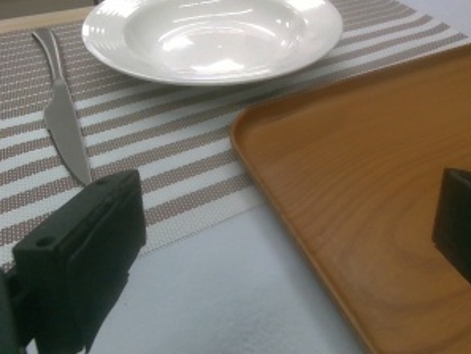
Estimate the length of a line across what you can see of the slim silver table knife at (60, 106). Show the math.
Real span: about 1.8 cm
Opposite edges: (45, 111), (71, 104)
Span in the image = sqrt((71 - 45)^2 + (111 - 104)^2) = 27 px
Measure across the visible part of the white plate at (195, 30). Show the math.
Real span: about 20.3 cm
Opposite edges: (83, 30), (341, 30)
Span in the image = 341 - 83 = 258 px
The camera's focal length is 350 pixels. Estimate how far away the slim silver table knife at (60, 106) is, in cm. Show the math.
Distance from the camera = focal length * real span / span in the image = 350 * 1.8 / 27 = 23.3 cm
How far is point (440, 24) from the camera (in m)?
0.37
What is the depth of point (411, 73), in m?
0.28
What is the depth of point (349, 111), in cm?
24.9
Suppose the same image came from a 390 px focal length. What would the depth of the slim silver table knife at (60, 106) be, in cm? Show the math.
Distance from the camera = focal length * real span / span in the image = 390 * 1.8 / 27 = 26.0 cm
